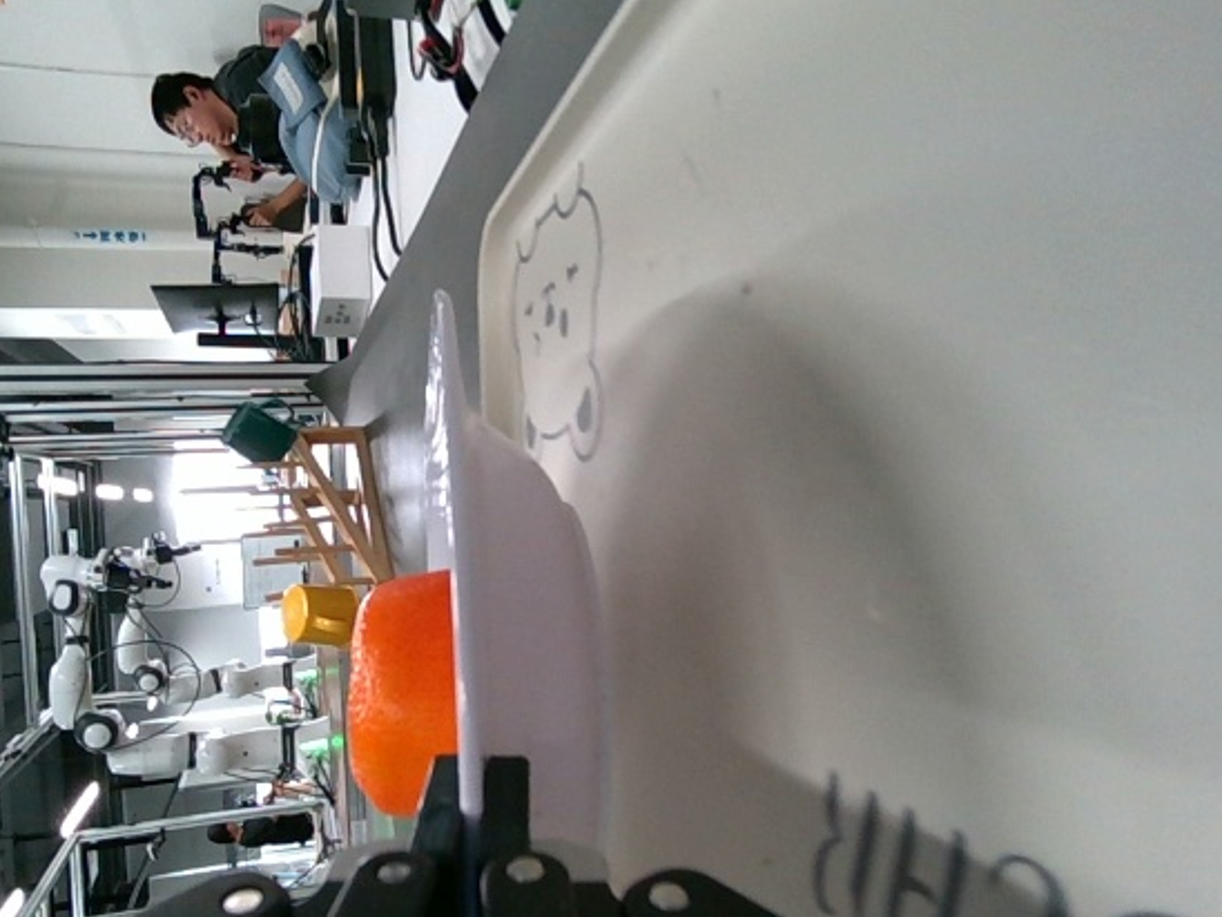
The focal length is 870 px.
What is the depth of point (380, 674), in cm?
20.0
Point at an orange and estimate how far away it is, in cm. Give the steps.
Location: (402, 724)
Endpoints: (401, 576), (401, 815)
Size in the image = 815 - 576 = 239 px
Actual size ≈ 5.7 cm
Distance from the camera = focal length × actual size / size in the image = 870 × 5.7 / 239 = 20.7 cm
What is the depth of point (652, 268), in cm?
24.0
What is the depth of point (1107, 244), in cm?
10.6
